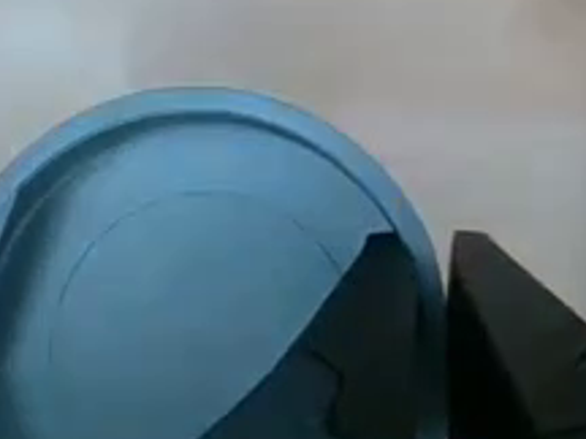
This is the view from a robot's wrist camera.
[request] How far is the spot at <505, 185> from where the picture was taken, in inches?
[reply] 7.5 inches.
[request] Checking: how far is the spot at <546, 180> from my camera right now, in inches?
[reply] 7.5 inches.
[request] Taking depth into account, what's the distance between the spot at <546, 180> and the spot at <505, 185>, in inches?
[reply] 0.4 inches.
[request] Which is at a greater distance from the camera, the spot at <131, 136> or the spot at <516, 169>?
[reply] The spot at <516, 169>.
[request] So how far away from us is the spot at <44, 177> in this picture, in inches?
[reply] 4.3 inches.
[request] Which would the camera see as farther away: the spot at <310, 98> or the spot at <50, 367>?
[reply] The spot at <310, 98>.
